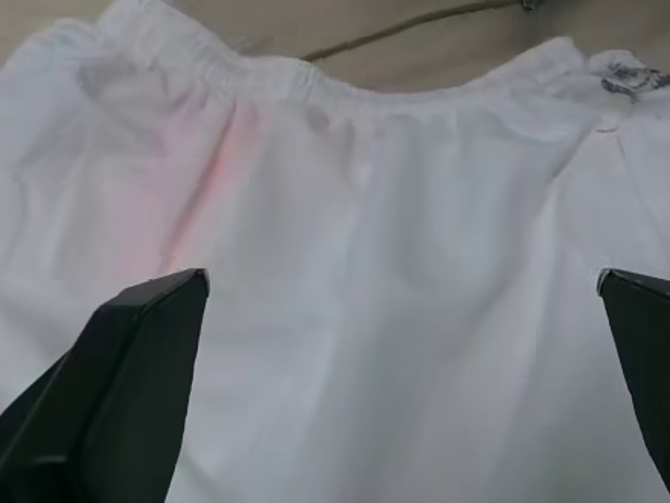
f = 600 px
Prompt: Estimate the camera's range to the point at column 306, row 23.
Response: approx. 14.6 in

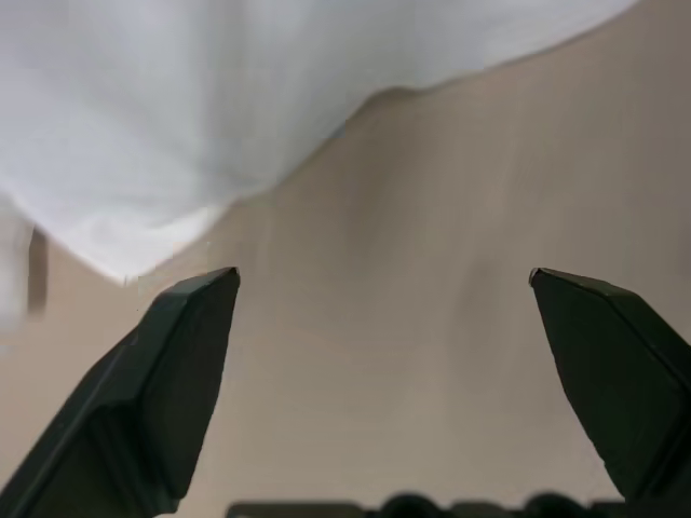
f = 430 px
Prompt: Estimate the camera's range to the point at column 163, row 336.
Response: approx. 2.6 in

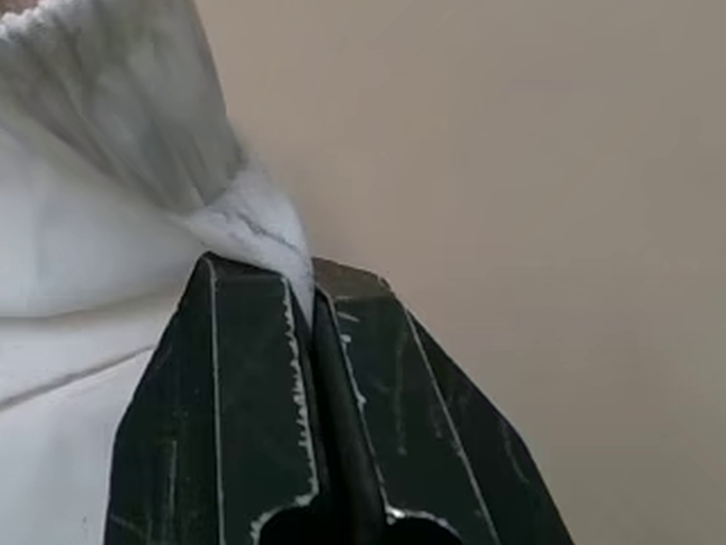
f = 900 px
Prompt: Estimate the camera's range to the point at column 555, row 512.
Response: approx. 2.6 in

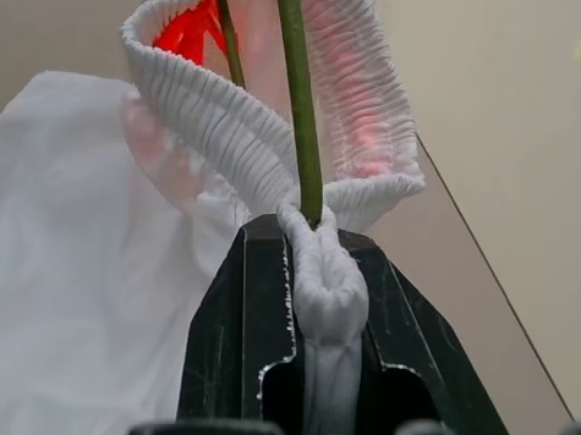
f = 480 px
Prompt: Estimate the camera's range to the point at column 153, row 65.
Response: approx. 3.9 in

